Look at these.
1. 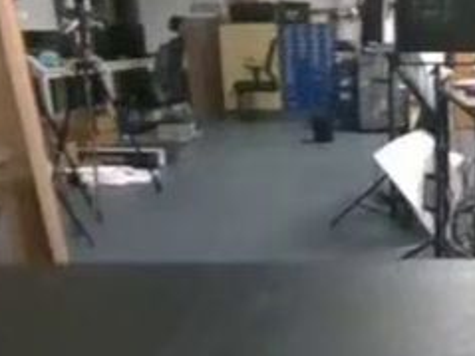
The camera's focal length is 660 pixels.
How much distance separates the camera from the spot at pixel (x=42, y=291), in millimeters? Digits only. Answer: 642
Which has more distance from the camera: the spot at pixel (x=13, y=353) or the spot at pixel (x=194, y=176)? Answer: spot at pixel (x=194, y=176)
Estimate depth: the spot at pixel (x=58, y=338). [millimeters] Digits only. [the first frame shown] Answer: 537
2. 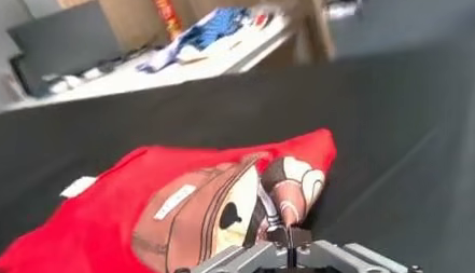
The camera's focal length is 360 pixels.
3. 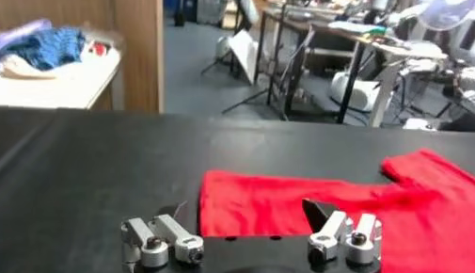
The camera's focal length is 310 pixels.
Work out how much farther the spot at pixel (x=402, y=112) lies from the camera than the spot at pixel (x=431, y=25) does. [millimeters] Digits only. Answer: 1507
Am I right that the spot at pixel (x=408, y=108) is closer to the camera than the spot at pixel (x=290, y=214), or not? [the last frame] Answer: No
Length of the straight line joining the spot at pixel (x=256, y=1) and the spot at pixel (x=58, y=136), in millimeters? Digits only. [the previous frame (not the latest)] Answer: 999
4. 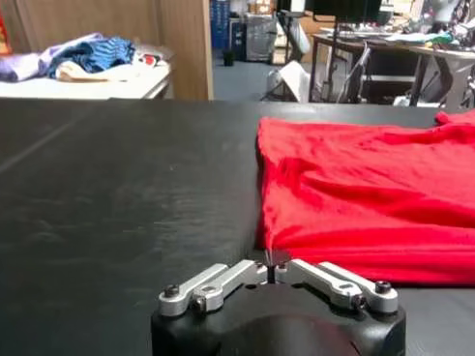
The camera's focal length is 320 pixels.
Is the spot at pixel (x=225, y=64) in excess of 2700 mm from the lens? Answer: Yes
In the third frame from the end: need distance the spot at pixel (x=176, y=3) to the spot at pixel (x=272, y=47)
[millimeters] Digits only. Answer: 770
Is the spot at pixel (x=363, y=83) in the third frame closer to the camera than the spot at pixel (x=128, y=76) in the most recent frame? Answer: No
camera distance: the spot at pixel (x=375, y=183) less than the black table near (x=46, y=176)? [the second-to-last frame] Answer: No
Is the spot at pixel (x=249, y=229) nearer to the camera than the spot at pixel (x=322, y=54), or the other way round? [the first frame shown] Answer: spot at pixel (x=249, y=229)
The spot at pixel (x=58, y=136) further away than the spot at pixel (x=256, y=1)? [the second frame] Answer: No
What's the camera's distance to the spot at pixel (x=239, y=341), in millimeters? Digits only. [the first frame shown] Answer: 498
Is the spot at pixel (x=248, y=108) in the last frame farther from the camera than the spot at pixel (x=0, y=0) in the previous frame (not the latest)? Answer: No
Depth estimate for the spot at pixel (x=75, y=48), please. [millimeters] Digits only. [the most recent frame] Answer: 784
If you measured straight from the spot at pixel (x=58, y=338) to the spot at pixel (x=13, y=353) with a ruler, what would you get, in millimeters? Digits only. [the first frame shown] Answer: 32
